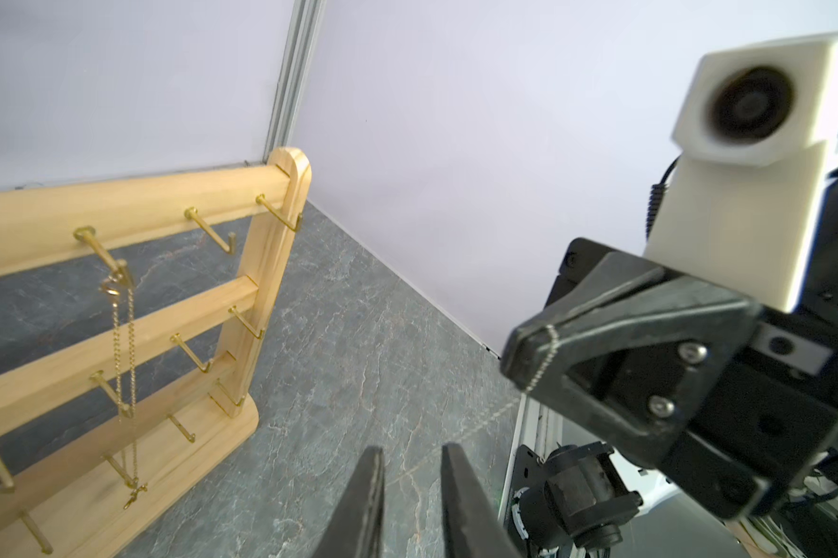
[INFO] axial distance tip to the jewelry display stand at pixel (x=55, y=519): 0.074 meters.
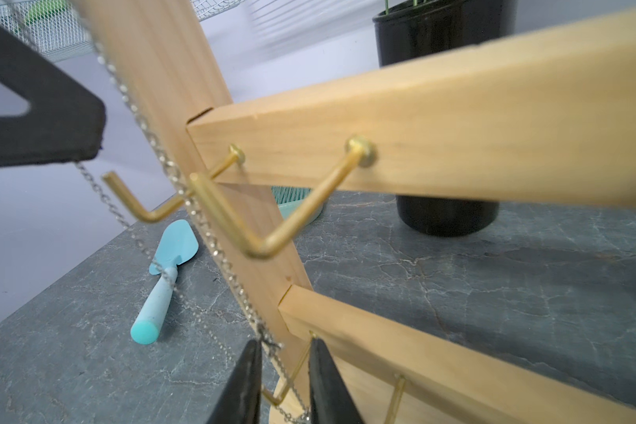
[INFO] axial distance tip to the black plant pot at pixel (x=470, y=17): 0.133 meters.
